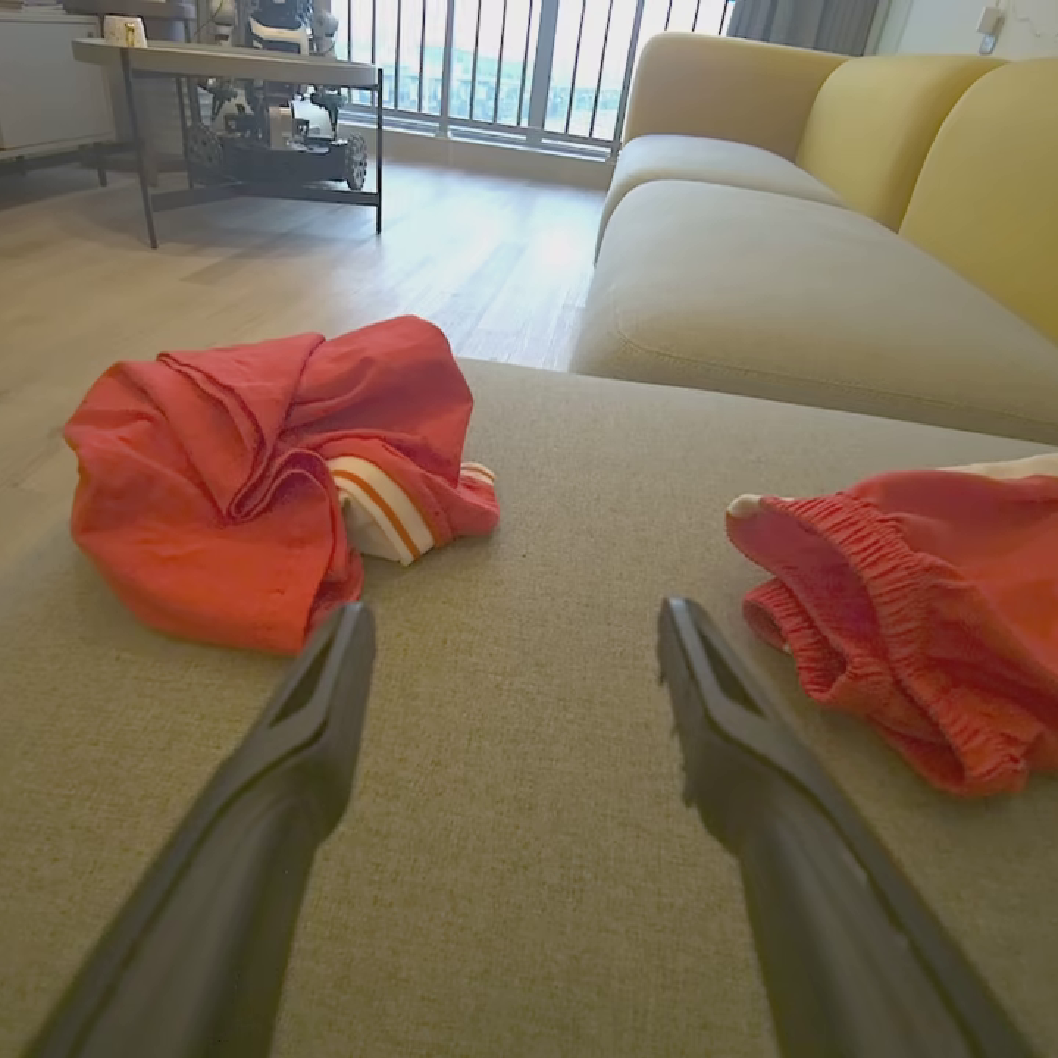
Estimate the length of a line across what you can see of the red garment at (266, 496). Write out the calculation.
Actual span ≈ 15.5 cm
Edge pixels: (71, 526), (459, 468)
Span in pixels = √((459 − 71)² + (526 − 468)²) = 392 px
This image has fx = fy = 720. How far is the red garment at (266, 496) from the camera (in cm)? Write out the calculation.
Distance from the camera = focal length × actual span / span in pixels = 720 × 15.5 / 392 = 28.5 cm
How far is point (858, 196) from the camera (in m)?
1.665
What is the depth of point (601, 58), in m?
3.240
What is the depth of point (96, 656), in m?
0.260
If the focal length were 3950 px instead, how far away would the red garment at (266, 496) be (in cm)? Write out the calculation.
Distance from the camera = focal length × actual span / span in pixels = 3950 × 15.5 / 392 = 156.2 cm
